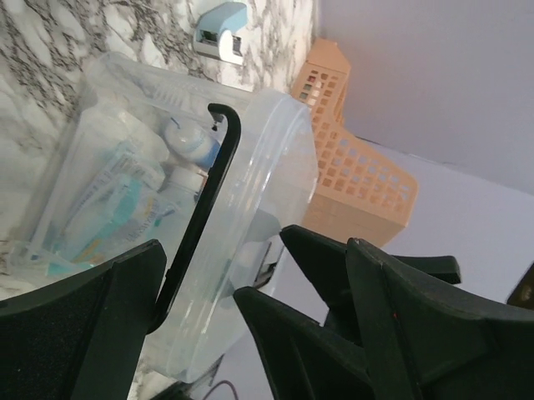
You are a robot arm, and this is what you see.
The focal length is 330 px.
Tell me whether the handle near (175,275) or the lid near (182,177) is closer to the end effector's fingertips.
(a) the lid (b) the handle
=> (b)
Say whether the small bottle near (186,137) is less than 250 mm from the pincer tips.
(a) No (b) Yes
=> (b)
